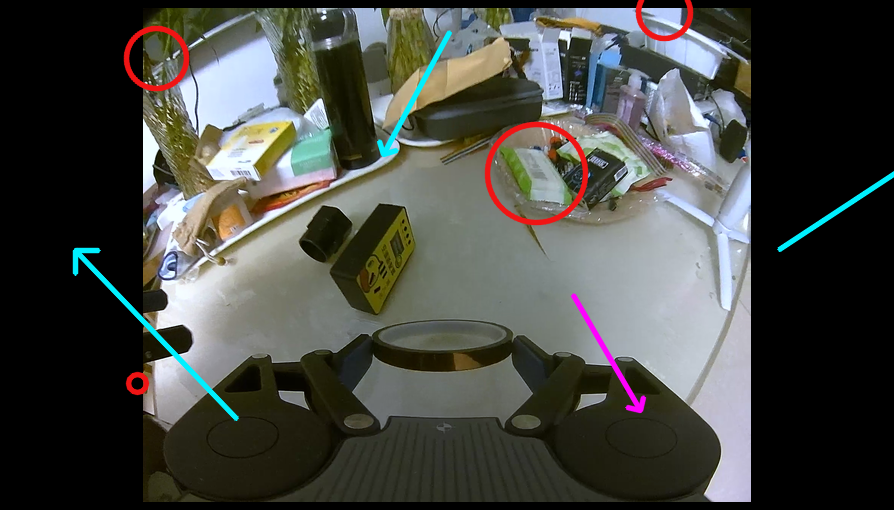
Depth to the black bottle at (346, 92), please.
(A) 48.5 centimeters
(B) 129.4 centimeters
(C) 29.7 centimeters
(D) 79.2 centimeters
(C) 29.7 centimeters
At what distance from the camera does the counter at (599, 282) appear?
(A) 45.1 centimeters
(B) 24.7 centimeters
(B) 24.7 centimeters
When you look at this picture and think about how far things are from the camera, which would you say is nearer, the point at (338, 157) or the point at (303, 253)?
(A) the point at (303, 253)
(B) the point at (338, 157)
(A) the point at (303, 253)
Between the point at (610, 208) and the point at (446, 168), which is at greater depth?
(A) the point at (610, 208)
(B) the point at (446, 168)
(B) the point at (446, 168)
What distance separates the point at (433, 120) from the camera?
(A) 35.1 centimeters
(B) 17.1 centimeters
(A) 35.1 centimeters
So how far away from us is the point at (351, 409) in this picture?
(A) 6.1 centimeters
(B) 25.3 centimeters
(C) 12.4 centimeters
(A) 6.1 centimeters
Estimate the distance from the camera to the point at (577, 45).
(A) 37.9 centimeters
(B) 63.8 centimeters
(A) 37.9 centimeters
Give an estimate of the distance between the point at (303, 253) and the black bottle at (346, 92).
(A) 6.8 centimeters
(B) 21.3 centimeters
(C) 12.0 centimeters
(B) 21.3 centimeters
